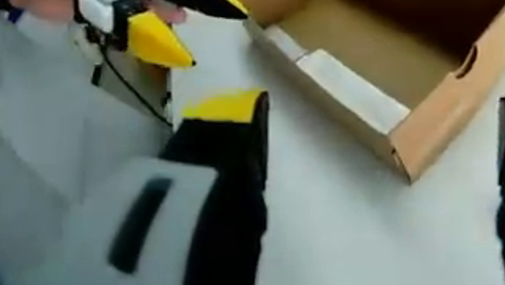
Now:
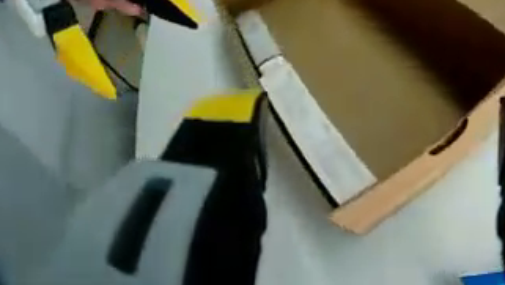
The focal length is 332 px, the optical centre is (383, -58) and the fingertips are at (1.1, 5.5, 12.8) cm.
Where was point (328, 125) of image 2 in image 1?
[364, 82]
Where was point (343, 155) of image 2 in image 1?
[381, 100]
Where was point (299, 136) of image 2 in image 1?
[341, 95]
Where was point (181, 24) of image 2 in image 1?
[235, 18]
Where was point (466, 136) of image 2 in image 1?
[479, 64]
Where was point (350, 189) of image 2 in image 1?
[392, 122]
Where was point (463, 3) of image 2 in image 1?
out of view
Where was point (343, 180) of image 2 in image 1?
[385, 117]
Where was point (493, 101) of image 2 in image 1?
[492, 36]
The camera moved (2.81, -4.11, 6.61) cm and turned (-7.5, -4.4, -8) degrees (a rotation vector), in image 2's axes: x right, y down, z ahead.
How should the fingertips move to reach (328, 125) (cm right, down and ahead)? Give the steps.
In image 1: (364, 82)
Lens distortion: too large to triangulate
Depth ≈ 18.8 cm
Right of the camera ≈ -3.5 cm
Down from the camera ≈ 11.8 cm
Offset = (right, down, depth) − fingertips = (-3.5, 11.8, 18.8) − (1.1, 5.5, 12.8) = (-4.6, 6.3, 6.0) cm
Between the fingers? no
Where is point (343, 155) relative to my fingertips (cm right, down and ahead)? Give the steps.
In image 1: (381, 100)
Lens distortion: too large to triangulate
Depth ≈ 16.9 cm
Right of the camera ≈ -2.4 cm
Down from the camera ≈ 12.8 cm
Offset = (right, down, depth) − fingertips = (-2.4, 12.8, 16.9) − (1.1, 5.5, 12.8) = (-3.5, 7.3, 4.1) cm
Between the fingers? no
